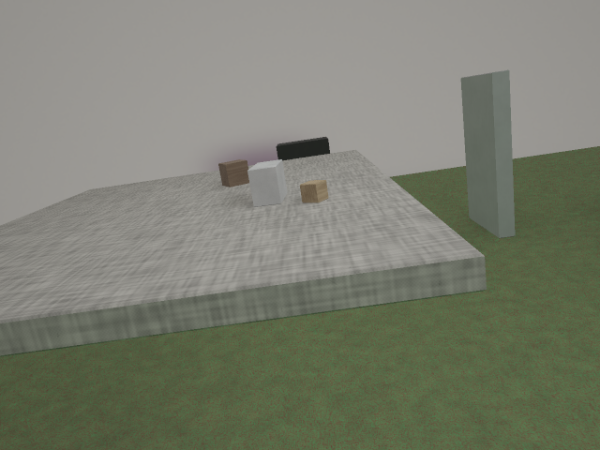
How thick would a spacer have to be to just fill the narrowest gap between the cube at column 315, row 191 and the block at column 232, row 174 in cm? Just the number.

25

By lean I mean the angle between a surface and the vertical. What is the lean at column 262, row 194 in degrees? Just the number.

0

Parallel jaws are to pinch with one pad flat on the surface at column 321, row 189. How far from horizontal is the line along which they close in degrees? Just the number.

1

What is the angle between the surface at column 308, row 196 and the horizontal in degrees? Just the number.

90

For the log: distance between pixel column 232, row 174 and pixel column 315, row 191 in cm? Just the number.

28

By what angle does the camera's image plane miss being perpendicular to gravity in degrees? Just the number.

76

